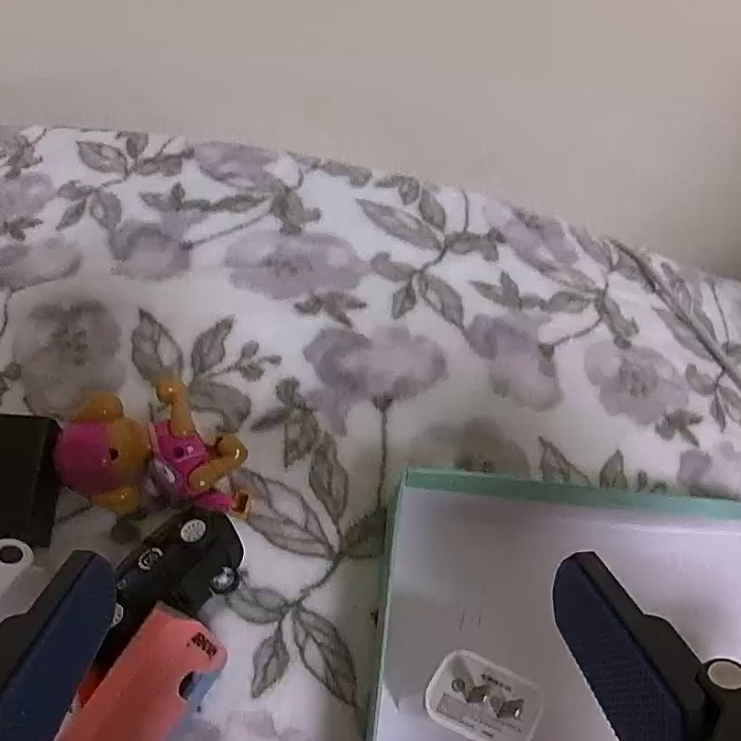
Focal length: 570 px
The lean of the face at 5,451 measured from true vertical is 84 deg.
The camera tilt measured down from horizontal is 54 deg.
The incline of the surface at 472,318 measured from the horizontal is 0 deg.
